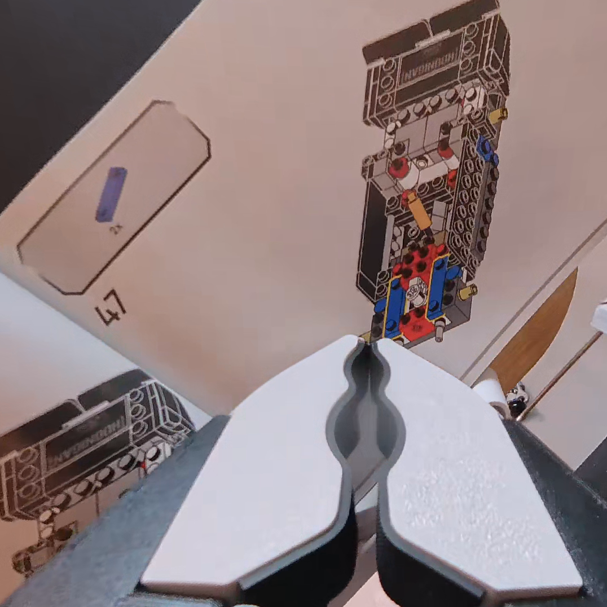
What's the length of the vector from the open instruction booklet at (299, 82) to the surface at (268, 256)?
(A) 4.4 cm
(B) 2.7 cm
A
Could you figure out which of the surface at (11, 364) and the surface at (268, 256) is farther away?
(A) the surface at (268, 256)
(B) the surface at (11, 364)
A
How far from the camera would you say the open instruction booklet at (299, 82) is?
(A) 23.5 cm
(B) 12.7 cm
(C) 43.5 cm
B
How far is the surface at (215, 563) from the surface at (410, 219)?
(A) 10.4 cm
(B) 21.8 cm
A
Between the surface at (22, 254) and the surface at (11, 364), how far is it?
(A) 1.5 cm
(B) 5.4 cm
(C) 2.8 cm
C
At what distance from the camera does the surface at (215, 563) appear?
(A) 6.3 cm
(B) 9.0 cm
A
Camera-to-surface at (302, 39) range?
(A) 25.6 cm
(B) 12.6 cm
(C) 52.0 cm
(D) 6.2 cm
B
